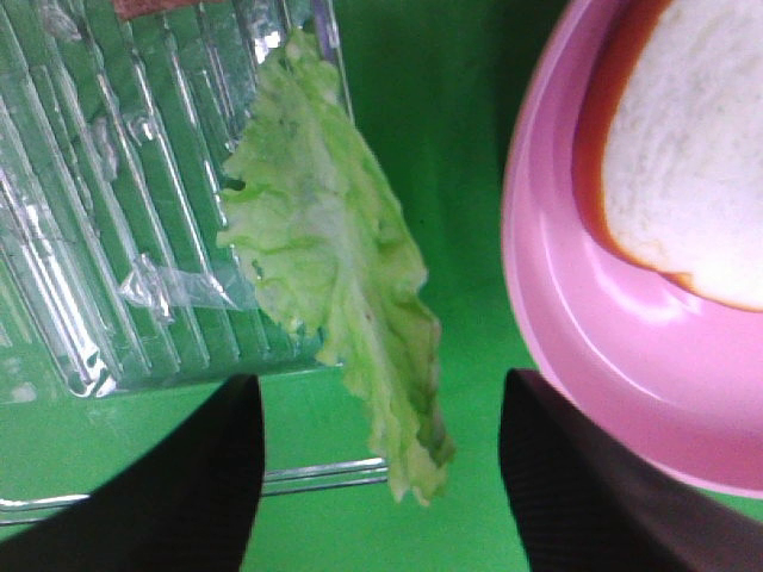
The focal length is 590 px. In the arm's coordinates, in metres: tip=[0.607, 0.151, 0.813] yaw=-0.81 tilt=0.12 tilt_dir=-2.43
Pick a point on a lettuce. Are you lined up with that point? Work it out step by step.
Lettuce: pixel (328, 263)
Where the gripper would land: (377, 244)
Gap right in the picture ≈ -0.015 m
Gap up in the picture ≈ -0.002 m
Picture right, in the arm's axes = (cos(yaw), sin(yaw)) = (cos(-0.81), sin(-0.81)) = (0.689, -0.724)
Picture up, in the arm's axes = (-sin(yaw), cos(yaw)) = (0.724, 0.689)
Move = gap right × picture right + gap up × picture up = -0.015 × (0.689, -0.724) + (-0.002) × (0.724, 0.689) = (-0.012, 0.009) m
New position = tip + move = (0.607, 0.151) + (-0.012, 0.009) = (0.595, 0.160) m
Distance to move = √((-0.012)² + 0.009²) = 0.015 m
Lined up (within 0.02 m)? 0.015 < 0.02, so yes
